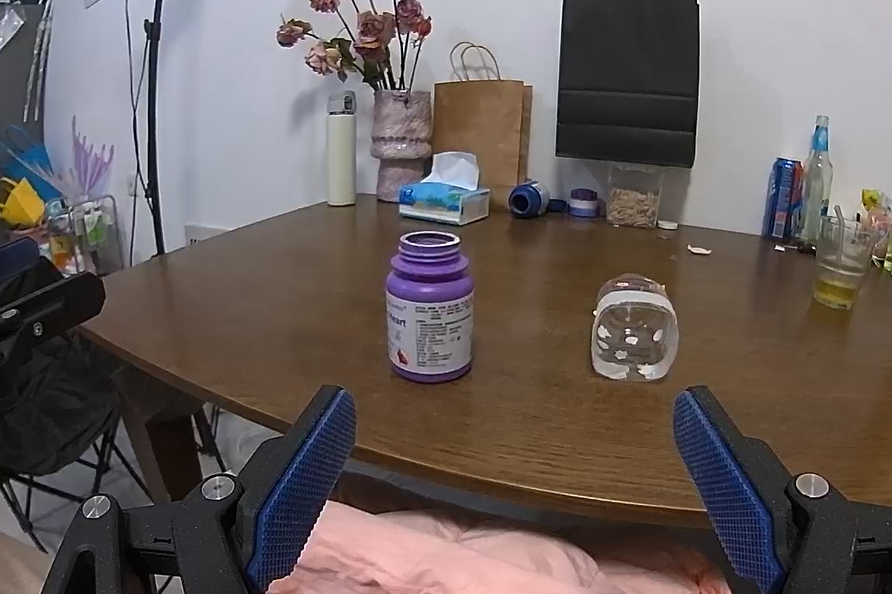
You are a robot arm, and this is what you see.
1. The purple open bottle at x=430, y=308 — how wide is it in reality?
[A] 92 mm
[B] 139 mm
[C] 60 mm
C
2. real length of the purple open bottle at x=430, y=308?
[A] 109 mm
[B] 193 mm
A
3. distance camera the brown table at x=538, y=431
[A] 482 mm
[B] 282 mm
B
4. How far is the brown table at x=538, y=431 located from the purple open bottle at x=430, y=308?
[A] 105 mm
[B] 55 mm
A
